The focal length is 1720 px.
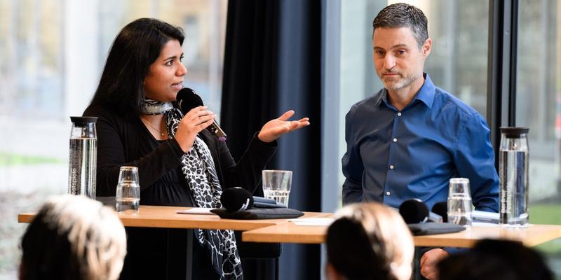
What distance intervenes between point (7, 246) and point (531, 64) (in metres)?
4.67

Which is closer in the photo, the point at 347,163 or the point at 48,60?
the point at 347,163

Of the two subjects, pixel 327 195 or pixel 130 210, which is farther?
pixel 327 195

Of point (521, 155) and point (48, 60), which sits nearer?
point (521, 155)

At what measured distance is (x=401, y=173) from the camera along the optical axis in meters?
6.16

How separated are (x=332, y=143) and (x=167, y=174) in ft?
6.65

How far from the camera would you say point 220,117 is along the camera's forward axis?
881 centimetres

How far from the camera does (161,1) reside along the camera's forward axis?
1045 cm

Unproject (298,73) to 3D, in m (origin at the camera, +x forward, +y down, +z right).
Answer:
(8.29, -0.32, 0.09)

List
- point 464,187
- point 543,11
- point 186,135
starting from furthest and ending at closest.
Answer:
point 543,11 > point 186,135 > point 464,187

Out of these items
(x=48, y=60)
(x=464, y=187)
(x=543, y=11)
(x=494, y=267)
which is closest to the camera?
(x=494, y=267)

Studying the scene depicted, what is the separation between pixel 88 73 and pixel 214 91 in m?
1.21

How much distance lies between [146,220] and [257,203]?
49 cm

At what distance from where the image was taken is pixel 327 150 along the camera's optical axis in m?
8.45

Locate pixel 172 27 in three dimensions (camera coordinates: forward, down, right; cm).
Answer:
(693, -45, -43)

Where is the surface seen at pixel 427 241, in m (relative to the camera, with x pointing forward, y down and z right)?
(4.60, 0.27, 0.39)

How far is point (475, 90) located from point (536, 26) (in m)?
0.49

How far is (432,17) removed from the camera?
26.5 feet

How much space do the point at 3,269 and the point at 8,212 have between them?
38cm

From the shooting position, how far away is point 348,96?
8.51 m

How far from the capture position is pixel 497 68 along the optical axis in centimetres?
777

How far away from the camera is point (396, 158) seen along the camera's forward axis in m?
6.20

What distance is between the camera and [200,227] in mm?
5344
